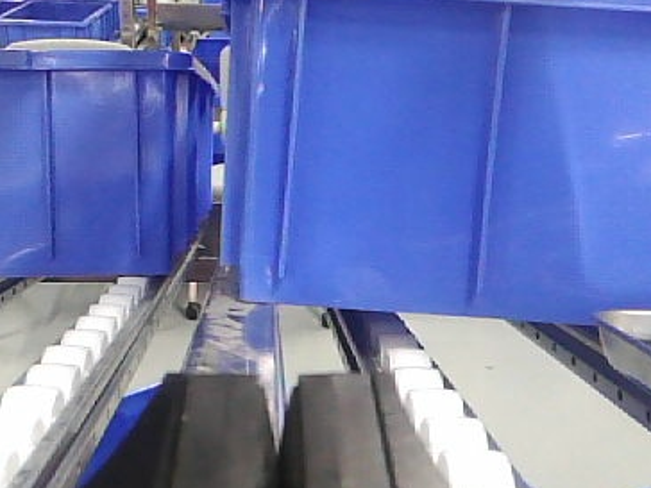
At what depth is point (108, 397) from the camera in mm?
507

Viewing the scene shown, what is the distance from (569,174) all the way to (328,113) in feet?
0.42

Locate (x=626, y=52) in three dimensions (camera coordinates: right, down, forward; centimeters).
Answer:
(14.9, -9.6, 44.9)

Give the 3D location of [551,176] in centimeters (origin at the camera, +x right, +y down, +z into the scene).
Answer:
(11.4, -3.5, 46.0)

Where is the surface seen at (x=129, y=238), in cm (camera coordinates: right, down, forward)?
(-14.7, -0.4, 65.8)

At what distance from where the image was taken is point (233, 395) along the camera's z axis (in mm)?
100

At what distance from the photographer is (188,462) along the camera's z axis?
0.285ft

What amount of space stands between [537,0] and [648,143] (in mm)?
97

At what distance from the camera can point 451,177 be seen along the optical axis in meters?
0.45

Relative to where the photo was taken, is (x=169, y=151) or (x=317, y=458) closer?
(x=317, y=458)

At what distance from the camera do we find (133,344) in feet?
1.95

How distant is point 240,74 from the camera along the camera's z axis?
0.43 metres

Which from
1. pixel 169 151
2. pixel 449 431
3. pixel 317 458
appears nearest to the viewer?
pixel 317 458

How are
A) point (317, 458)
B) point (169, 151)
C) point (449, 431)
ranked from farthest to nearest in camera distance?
point (169, 151)
point (449, 431)
point (317, 458)

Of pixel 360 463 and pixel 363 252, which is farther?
pixel 363 252

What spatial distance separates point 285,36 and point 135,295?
293mm

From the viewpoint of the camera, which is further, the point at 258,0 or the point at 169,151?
the point at 169,151

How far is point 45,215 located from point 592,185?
0.39m

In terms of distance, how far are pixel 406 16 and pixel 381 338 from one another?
16.2 centimetres

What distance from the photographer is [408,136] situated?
17.56 inches

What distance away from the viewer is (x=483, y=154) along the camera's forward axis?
1.486ft

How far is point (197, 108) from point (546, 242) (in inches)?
15.13

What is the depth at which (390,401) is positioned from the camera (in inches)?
3.97
